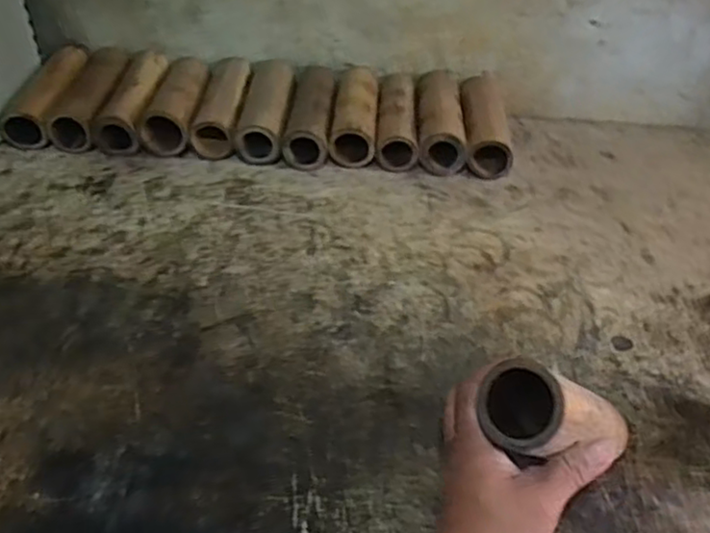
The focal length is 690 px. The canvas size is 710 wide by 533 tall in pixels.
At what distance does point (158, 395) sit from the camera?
1.947ft

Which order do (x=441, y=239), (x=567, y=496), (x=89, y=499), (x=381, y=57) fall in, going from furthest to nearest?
(x=381, y=57), (x=441, y=239), (x=89, y=499), (x=567, y=496)

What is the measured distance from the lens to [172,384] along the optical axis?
604 mm

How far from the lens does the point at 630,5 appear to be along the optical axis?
875 mm

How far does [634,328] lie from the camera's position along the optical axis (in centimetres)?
66.5

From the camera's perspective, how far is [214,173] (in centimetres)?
81.9

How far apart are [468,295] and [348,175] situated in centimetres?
23.2

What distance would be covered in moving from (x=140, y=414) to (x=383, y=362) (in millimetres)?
213

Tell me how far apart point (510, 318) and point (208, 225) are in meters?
0.334

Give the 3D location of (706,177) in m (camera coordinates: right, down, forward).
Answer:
(0.446, -0.113, 0.880)

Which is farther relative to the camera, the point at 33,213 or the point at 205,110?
the point at 205,110

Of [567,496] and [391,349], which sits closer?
[567,496]

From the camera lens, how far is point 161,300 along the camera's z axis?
67.3cm

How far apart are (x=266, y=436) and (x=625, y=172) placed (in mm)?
582

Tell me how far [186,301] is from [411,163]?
0.328m

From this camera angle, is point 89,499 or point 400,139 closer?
point 89,499

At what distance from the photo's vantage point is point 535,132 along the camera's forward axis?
0.949 meters

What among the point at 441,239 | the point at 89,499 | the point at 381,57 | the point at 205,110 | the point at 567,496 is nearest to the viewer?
the point at 567,496

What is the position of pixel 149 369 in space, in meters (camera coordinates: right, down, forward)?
(-0.182, 0.091, 0.613)

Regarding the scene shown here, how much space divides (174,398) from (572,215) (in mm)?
488

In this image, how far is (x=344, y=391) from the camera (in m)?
0.604

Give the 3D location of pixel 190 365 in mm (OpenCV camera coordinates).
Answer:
(-147, 88, 619)

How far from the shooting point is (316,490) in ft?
1.755
